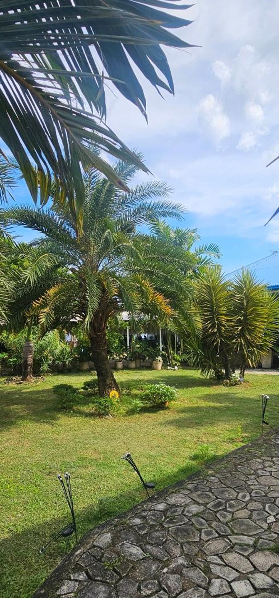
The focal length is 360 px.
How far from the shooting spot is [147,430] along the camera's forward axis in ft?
22.0

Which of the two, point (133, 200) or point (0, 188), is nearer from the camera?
point (0, 188)

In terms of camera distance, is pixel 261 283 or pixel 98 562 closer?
pixel 98 562

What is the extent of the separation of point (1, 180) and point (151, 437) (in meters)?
5.26

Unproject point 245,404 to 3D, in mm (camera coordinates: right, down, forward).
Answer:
(2607, 2625, 8848)

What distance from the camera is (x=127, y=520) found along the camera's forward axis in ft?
10.7

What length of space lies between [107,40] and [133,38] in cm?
10

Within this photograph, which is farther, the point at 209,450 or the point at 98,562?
the point at 209,450

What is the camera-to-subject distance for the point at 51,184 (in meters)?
2.22

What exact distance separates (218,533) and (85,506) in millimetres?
1415

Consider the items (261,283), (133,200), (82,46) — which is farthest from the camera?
(261,283)

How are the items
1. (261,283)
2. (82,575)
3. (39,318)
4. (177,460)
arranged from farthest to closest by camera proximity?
(261,283)
(39,318)
(177,460)
(82,575)

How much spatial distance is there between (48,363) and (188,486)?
12.1 m

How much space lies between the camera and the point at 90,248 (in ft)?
27.4

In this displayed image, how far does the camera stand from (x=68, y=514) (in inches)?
139

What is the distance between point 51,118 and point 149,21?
1.90ft

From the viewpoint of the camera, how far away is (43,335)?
28.6 ft

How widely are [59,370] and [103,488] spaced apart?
12306mm

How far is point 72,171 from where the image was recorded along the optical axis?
6.27 ft

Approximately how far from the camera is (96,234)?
320 inches

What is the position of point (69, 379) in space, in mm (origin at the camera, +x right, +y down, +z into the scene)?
(-2722, 3169, 13605)

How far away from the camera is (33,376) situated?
14.4 m

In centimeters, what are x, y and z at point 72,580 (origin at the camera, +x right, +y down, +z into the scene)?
(-49, 205, 247)
